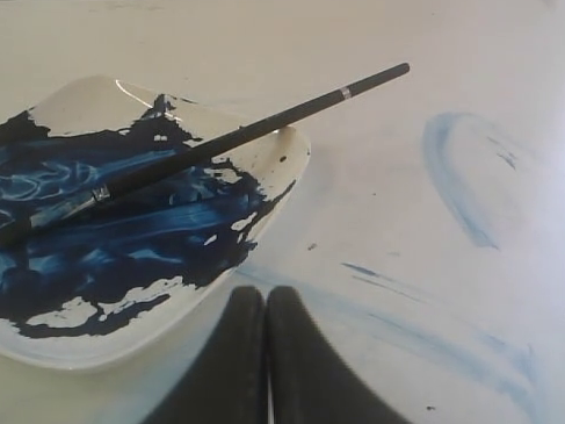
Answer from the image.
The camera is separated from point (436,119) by forty-six centimetres.
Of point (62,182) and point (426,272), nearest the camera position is point (426,272).
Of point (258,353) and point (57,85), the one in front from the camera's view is point (258,353).
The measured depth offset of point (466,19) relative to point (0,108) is thirteen centimetres.
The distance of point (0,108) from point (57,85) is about six centimetres.
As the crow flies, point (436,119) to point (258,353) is forty centimetres.
